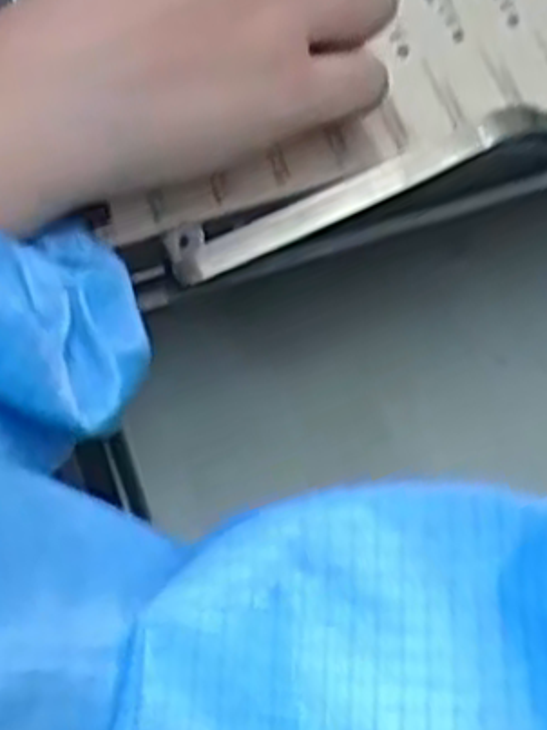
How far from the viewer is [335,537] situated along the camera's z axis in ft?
0.86

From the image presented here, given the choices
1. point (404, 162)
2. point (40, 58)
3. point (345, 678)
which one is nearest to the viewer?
point (345, 678)

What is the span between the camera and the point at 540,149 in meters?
0.39

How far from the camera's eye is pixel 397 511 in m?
0.27

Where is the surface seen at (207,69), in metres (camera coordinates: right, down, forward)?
(-0.017, -0.078, 0.340)

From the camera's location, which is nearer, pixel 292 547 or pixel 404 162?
pixel 292 547

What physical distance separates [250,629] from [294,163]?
0.614 feet

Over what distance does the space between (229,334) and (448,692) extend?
24.1 cm

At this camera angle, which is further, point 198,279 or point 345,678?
point 198,279

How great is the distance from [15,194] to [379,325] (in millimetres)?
184

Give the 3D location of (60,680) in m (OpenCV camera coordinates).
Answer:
(-0.040, 0.060, 0.245)

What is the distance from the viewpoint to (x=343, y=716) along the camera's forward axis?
24.2 cm

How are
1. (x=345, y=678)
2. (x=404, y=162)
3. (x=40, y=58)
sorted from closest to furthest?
(x=345, y=678), (x=40, y=58), (x=404, y=162)

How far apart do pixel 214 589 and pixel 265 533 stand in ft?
0.06

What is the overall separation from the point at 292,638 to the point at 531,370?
264 mm

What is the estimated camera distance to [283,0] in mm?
352

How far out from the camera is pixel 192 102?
1.116 feet

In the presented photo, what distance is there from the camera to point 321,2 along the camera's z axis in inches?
14.18

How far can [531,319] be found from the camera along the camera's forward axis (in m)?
0.50

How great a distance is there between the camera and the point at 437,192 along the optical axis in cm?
38.4

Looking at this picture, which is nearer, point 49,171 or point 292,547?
point 292,547

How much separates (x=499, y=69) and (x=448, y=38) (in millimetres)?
22

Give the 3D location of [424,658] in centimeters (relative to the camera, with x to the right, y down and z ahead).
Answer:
(3.0, 5.8, 25.1)
